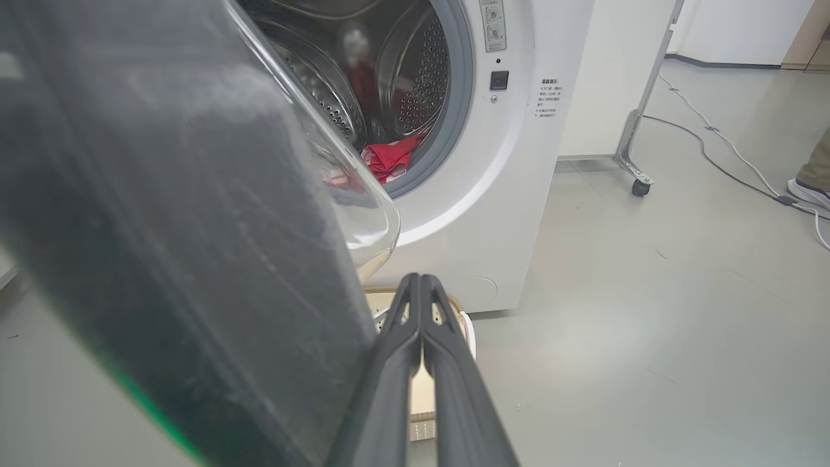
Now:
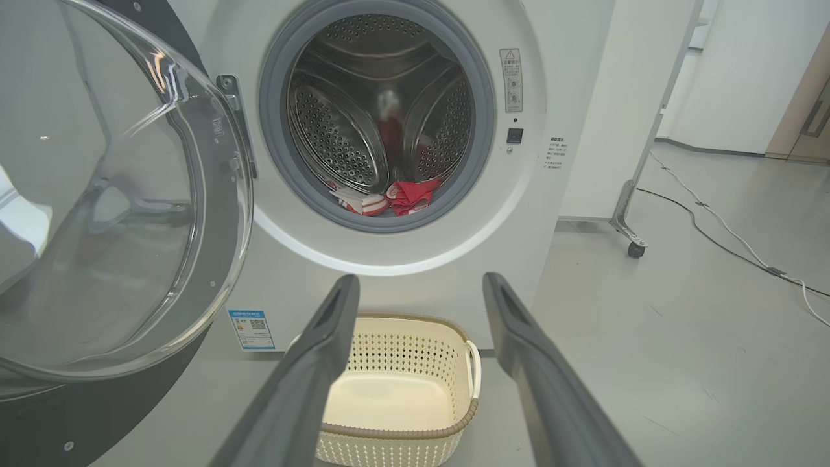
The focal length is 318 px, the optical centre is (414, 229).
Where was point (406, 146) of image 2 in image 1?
[382, 95]
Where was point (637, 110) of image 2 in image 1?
[646, 29]
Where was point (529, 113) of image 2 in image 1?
[514, 51]
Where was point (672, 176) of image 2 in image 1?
[680, 99]
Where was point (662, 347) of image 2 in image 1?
[665, 290]
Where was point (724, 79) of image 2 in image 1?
out of view
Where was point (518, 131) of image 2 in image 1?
[503, 75]
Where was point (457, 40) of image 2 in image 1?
out of view
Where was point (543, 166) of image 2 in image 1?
[533, 115]
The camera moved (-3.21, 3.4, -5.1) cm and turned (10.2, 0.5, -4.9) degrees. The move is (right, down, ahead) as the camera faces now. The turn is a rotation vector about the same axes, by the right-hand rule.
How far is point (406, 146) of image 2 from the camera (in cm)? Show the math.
In image 1: (382, 95)
Lens distortion: small
With the camera's turn undone = (382, 95) rotated by (-10.2, -0.5, 4.9) degrees = (390, 155)
Parallax in x = 390 − 406 = -16 px
Pixels from centre = 390 − 414 = -24 px
Depth = (focal length × move right − pixels from centre × move ahead) / parallax = (318 × (-3.21) − (-24) × (-5.1)) / (-16) = (-1020.78 − 122.4) / (-16) = -1143.18 / (-16) = 71.4 cm
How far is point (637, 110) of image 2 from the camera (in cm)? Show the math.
In image 1: (646, 29)
Lens distortion: too large to triangulate
Depth by eye ≈ 96.0 cm
